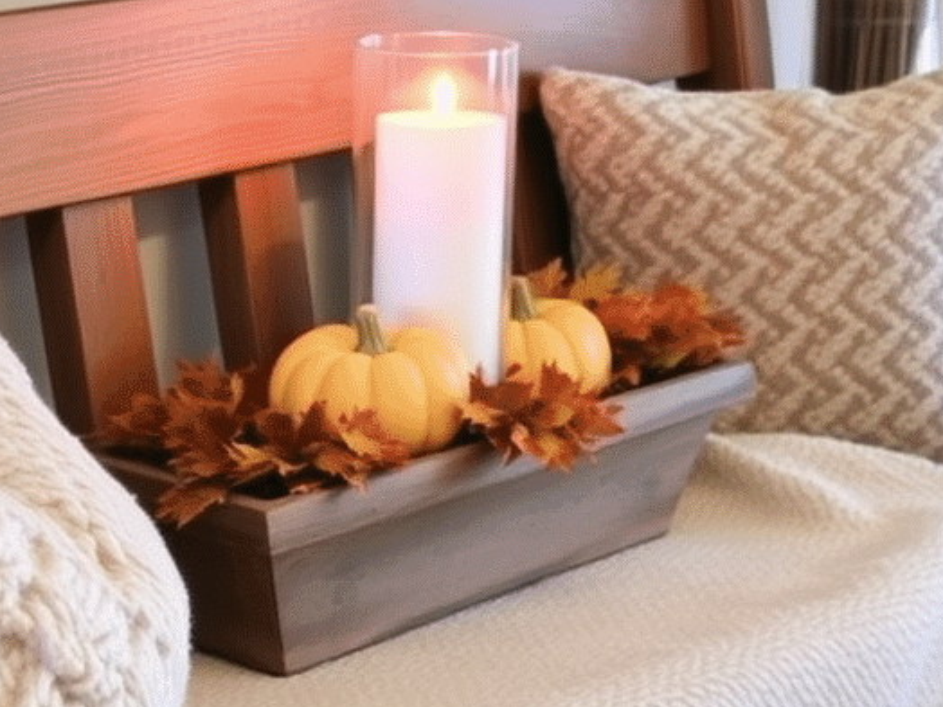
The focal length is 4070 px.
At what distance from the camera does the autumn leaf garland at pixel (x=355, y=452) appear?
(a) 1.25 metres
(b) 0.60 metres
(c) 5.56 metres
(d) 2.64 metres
d
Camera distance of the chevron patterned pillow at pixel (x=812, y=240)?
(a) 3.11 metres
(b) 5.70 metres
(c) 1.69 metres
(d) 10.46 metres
a
